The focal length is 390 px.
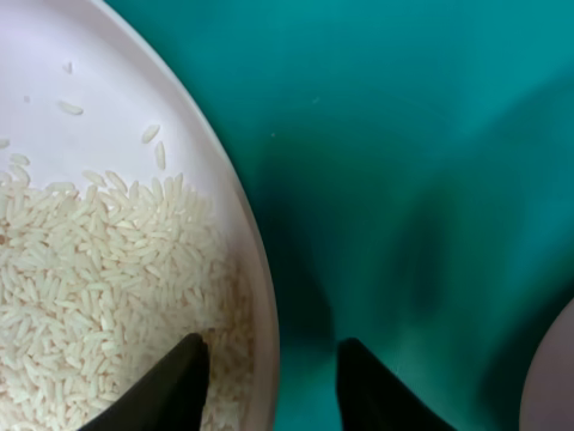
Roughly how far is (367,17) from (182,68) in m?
0.05

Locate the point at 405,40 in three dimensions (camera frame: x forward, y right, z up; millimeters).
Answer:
(90, 27, 40)

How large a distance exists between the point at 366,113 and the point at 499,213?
0.04 meters

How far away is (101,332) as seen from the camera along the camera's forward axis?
0.10 m

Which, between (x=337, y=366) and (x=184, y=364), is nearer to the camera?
(x=184, y=364)

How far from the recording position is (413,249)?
0.322 ft

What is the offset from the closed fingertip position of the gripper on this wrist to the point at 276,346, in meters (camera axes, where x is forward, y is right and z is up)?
(0.000, 0.002, 0.002)

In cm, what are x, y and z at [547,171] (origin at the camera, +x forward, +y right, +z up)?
(9.3, 6.1, 1.0)

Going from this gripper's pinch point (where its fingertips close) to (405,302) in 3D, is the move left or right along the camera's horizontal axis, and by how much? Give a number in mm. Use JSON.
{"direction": "right", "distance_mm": 35}

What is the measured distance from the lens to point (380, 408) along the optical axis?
62 millimetres

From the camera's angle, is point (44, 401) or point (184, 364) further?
point (44, 401)

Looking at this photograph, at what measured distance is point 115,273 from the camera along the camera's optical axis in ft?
0.32

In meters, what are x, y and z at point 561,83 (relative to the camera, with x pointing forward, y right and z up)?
(0.089, 0.062, 0.030)

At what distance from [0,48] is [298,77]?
0.239 feet

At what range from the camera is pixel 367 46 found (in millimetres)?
91

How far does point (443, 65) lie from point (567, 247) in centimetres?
5.3

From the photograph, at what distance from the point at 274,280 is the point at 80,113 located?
64mm

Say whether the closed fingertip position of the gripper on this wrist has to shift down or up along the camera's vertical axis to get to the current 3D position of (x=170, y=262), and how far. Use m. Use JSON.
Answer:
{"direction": "up", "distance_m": 0.022}

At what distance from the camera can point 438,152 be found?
0.09 meters

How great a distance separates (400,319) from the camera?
0.333ft

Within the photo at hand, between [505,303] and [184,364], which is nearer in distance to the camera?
[184,364]

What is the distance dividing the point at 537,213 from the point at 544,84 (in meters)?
0.03

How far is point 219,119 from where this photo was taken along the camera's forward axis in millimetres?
97

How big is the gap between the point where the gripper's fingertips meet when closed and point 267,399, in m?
0.01

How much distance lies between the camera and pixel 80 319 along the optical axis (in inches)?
3.83
